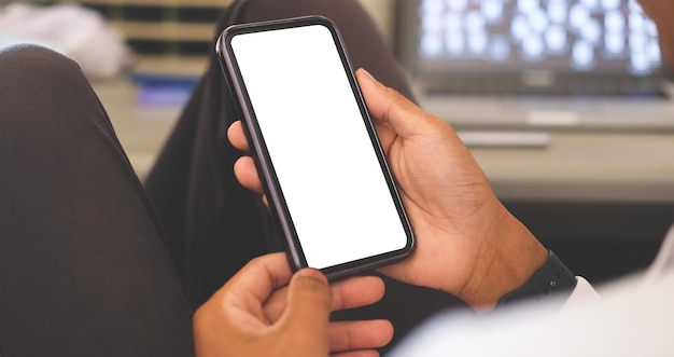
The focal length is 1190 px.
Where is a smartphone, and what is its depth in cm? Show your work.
Position in the image: (316, 146)
Endpoints: (262, 23), (367, 269)
Span in the image = √((367 − 262)² + (269 − 23)²) = 267 px
Physical span ≈ 15.0 cm
Depth = focal length × physical span ÷ span in the image = 1190 × 15.0 ÷ 267 = 66.9 cm
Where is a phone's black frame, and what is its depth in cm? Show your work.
Position in the image: (267, 163)
Endpoints: (246, 25), (362, 271)
Span in the image = √((362 − 246)² + (271 − 25)²) = 272 px
Physical span ≈ 14.8 cm
Depth = focal length × physical span ÷ span in the image = 1190 × 14.8 ÷ 272 = 64.8 cm
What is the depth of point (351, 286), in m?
0.659
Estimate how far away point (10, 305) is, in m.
0.631
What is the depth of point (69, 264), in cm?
63.1
